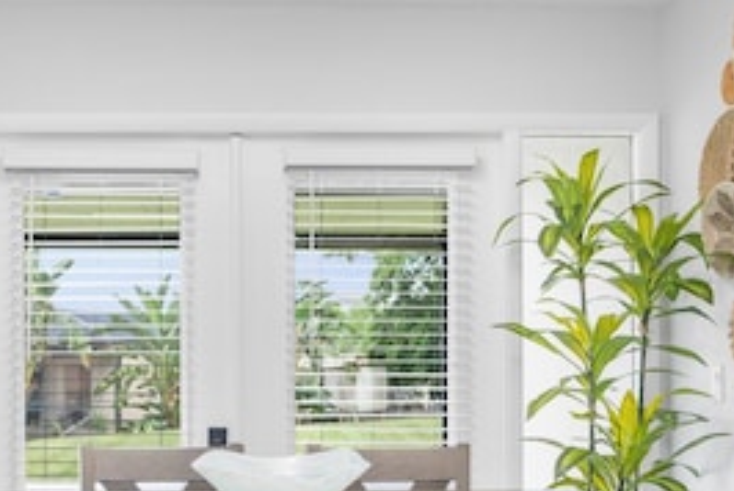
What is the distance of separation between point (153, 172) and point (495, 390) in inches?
57.8

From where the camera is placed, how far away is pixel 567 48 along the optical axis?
13.5 feet

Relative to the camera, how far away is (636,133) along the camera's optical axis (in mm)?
4113

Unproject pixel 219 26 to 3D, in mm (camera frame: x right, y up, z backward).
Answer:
(-533, 774, -3919)

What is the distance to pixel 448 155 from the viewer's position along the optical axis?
13.2ft

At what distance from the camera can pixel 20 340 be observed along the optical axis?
3749mm

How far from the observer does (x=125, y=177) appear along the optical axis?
152 inches

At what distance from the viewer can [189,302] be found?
3852 mm

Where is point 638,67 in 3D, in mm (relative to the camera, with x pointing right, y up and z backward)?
(968, 630, -4134)

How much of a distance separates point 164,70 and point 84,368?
1.10 meters

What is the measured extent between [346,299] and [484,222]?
1.90 ft

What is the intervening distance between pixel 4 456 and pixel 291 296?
118cm

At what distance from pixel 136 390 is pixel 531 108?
1.74 m

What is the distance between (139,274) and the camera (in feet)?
12.6

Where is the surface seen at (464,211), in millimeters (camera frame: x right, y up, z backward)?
(347, 117, -4032)

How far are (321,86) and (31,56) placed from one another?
103cm

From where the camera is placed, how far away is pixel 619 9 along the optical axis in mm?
4126

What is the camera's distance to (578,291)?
431 centimetres
